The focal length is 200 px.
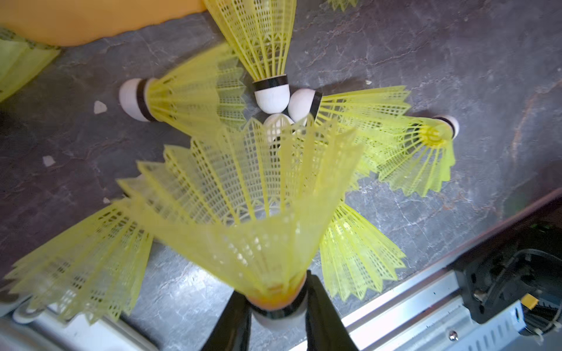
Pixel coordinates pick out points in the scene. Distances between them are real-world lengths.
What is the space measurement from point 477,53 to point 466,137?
8.2 centimetres

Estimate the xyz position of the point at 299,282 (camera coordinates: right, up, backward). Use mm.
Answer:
(8, -36, -71)

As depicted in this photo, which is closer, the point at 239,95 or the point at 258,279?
the point at 258,279

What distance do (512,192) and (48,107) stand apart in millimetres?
442

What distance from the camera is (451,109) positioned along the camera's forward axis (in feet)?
0.667

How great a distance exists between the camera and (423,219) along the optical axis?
0.668 feet

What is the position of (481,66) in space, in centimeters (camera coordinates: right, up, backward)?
(21.5, 10.7, -20.8)

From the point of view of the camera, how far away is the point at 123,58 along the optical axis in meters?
0.144

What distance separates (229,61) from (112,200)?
5.26 inches

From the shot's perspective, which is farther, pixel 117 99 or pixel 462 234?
pixel 462 234

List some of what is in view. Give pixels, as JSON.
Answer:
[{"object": "shuttlecock", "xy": [243, 197]}]

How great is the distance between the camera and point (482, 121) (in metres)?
0.212

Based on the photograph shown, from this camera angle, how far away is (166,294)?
0.158 m

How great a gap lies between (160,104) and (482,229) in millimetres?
333

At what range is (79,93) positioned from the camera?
14.0cm

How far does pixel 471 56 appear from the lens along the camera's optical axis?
0.205 metres

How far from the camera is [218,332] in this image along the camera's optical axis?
0.061 metres

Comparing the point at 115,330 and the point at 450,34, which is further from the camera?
the point at 450,34
